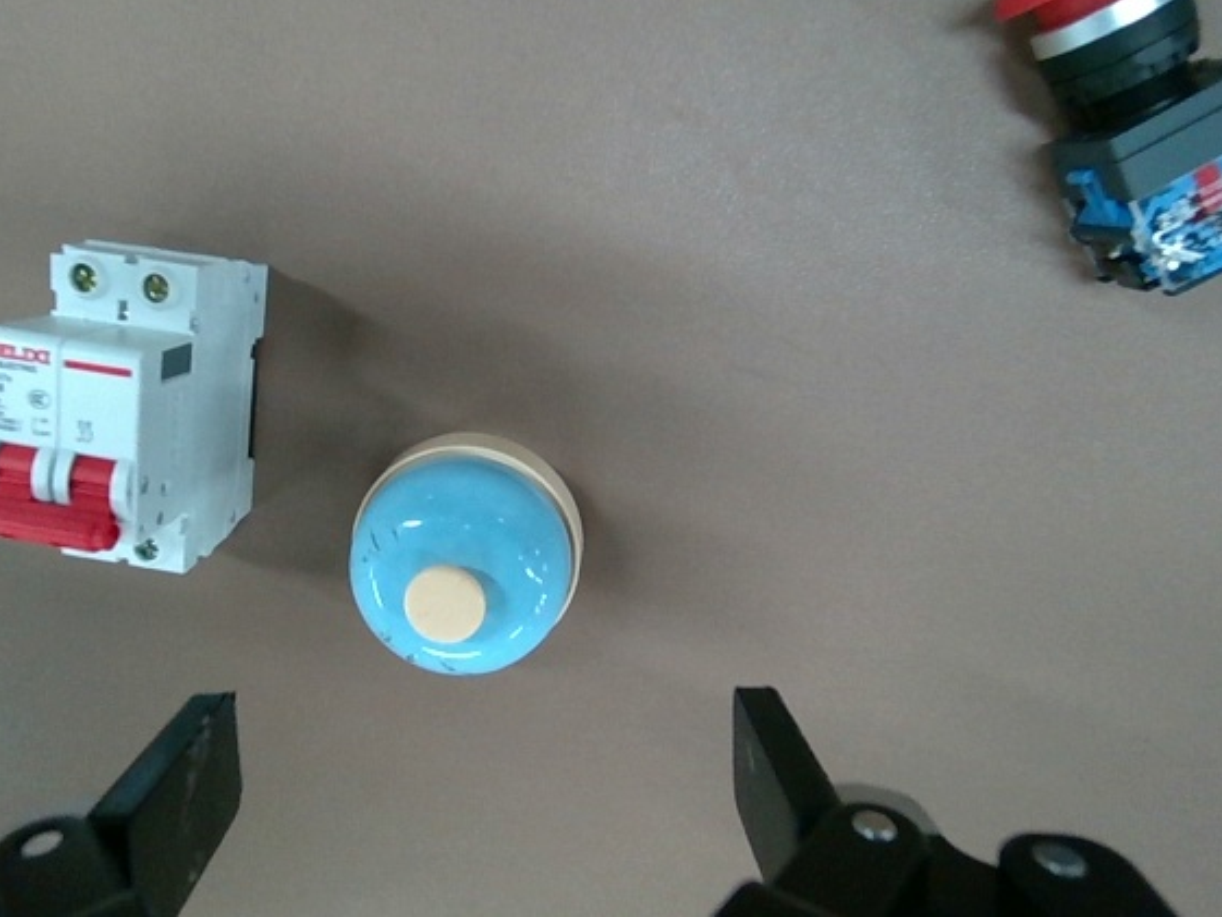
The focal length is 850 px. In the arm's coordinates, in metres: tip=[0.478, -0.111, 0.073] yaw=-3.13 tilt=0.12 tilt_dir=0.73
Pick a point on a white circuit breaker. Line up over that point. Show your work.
White circuit breaker: at (116, 399)
Going straight down, the gripper lands at: (512, 602)
Error right in the image ≈ -0.078 m
Error up in the image ≈ 0.057 m
Image right, in the arm's axes = (cos(yaw), sin(yaw)) = (cos(-3.13), sin(-3.13)) = (-1.000, -0.012)
Image up, in the arm's axes = (-sin(yaw), cos(yaw)) = (0.012, -1.000)
Move = error right * image right + error up * image up = -0.078 * (-1.000, -0.012) + 0.057 * (0.012, -1.000) = (0.079, -0.056) m
New position = tip + move = (0.478, -0.111) + (0.079, -0.056) = (0.557, -0.167) m
Distance to move = sqrt(0.079^2 + (-0.056)^2) = 0.097 m
Lined up before the move (within 0.02 m)? 0.097 >= 0.02, so no
